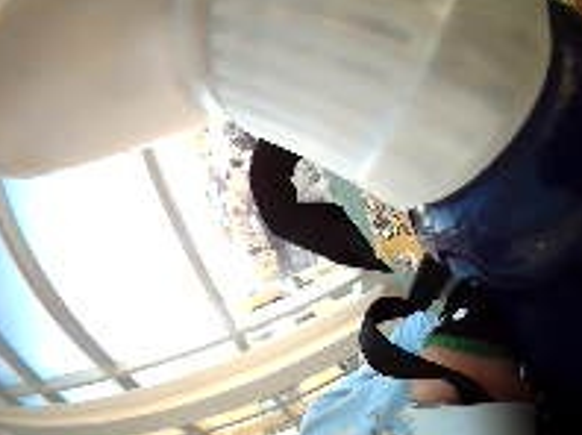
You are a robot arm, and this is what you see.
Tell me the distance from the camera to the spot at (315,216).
About 78.5 centimetres
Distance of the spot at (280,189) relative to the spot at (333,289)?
About 121.1 centimetres
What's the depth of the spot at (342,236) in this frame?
About 75.7 centimetres
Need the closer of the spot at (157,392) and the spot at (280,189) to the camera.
The spot at (280,189)
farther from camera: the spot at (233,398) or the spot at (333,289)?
The spot at (333,289)
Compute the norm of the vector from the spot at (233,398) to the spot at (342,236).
About 128.8 centimetres
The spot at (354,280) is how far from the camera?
About 175.6 centimetres
